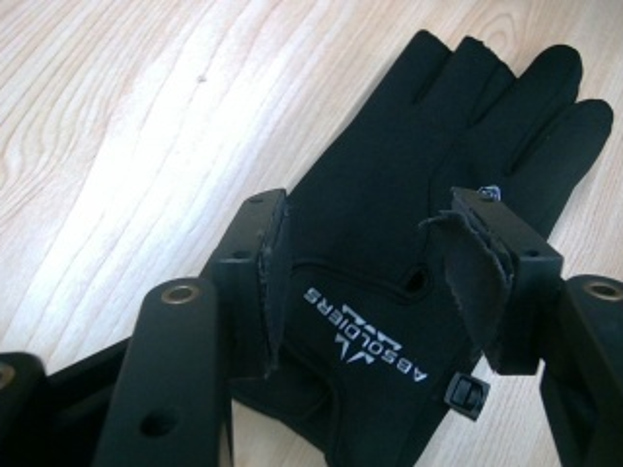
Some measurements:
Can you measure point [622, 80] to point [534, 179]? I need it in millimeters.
101 mm

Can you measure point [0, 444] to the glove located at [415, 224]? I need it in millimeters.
152 mm

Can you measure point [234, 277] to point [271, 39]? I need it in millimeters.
177 mm

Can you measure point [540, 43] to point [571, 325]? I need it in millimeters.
220 mm

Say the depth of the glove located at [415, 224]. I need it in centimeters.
17.7 cm

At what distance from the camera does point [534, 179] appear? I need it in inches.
7.3 in

